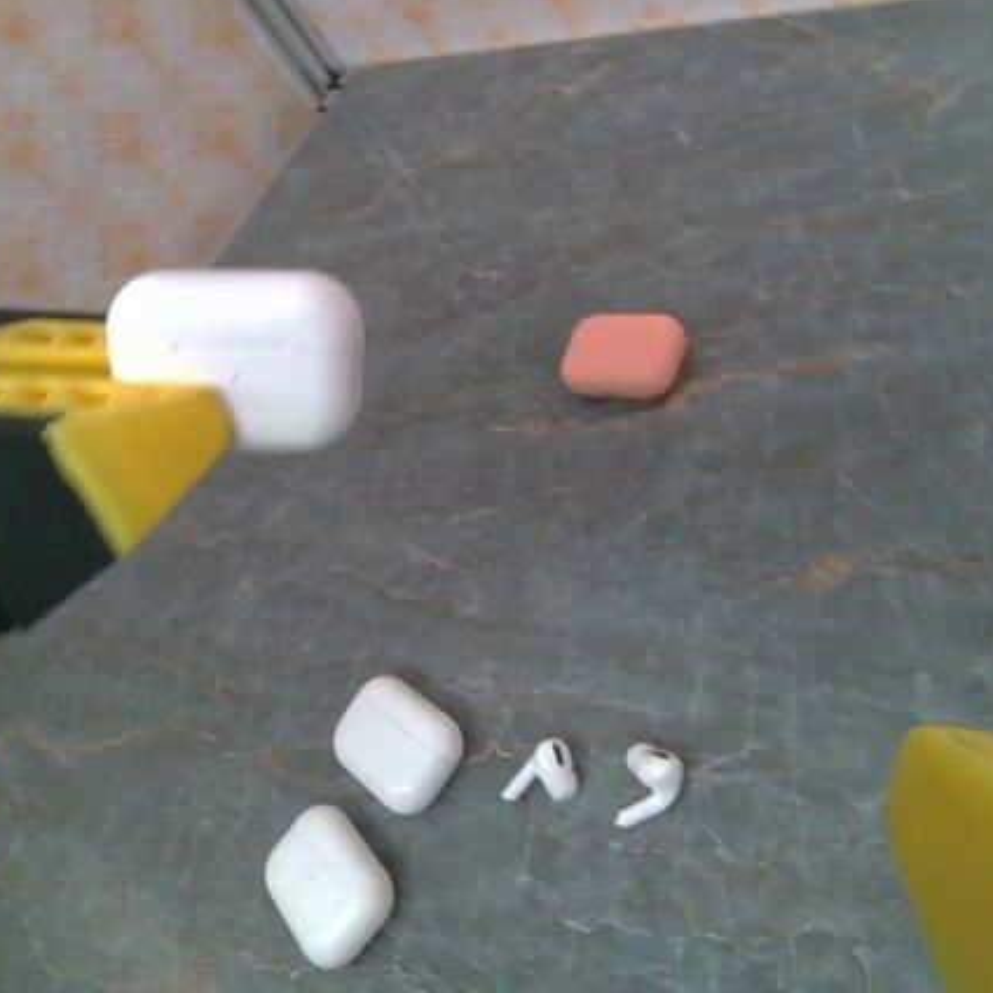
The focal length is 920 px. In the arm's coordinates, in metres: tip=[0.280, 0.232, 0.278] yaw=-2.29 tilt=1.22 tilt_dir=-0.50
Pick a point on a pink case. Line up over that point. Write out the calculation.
Pink case: at (624, 357)
Spot straight below the gripper: below the picture
Offset right in the picture ≈ -0.034 m
Offset up in the picture ≈ 0.277 m
Picture right, in the arm's axes = (cos(yaw), sin(yaw)) = (cos(-2.29), sin(-2.29)) = (-0.659, -0.752)
Picture up, in the arm's axes = (-sin(yaw), cos(yaw)) = (0.752, -0.659)
Move = offset right × picture right + offset up × picture up = -0.034 × (-0.659, -0.752) + 0.277 × (0.752, -0.659) = (0.231, -0.157) m
Goal = tip + move = (0.280, 0.232) + (0.231, -0.157) = (0.511, 0.075) m
Length of the move = √(0.231² + (-0.157)²) = 0.279 m
Lined up before the move (within 0.02 m)? 0.279 ≥ 0.02, so no
